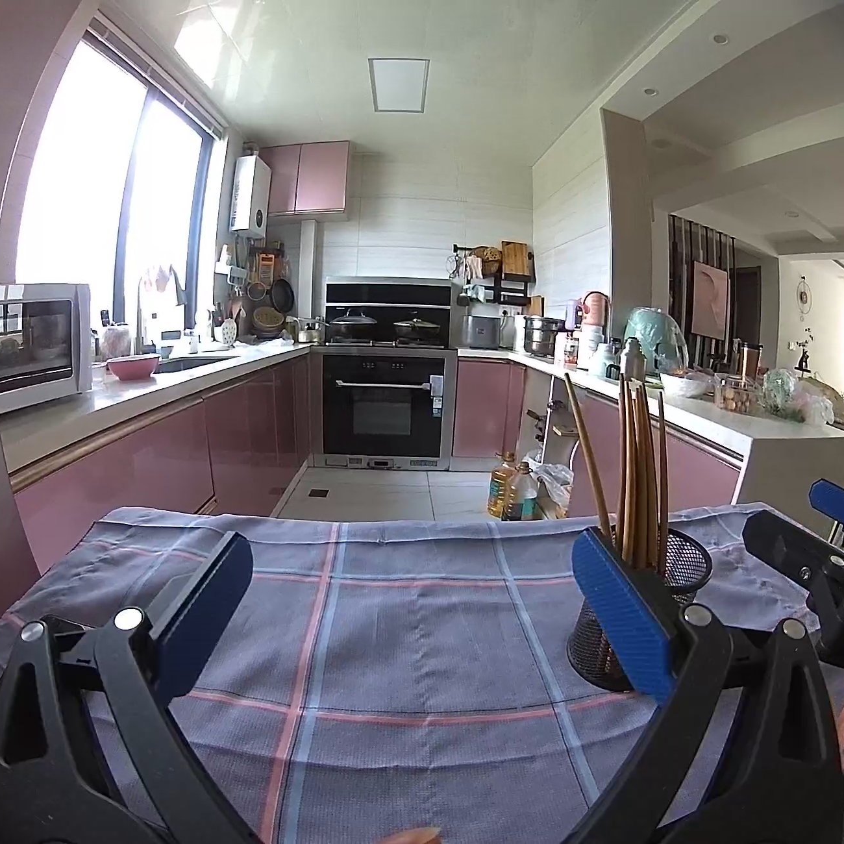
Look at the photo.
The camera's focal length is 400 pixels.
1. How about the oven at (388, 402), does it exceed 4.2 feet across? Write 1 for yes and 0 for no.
0
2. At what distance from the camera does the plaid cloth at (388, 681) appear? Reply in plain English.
The z-distance from the camera to the plaid cloth at (388, 681) is 0.8 feet.
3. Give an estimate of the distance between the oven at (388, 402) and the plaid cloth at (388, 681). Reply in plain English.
A string stretched from the oven at (388, 402) to the plaid cloth at (388, 681) would measure 7.5 feet.
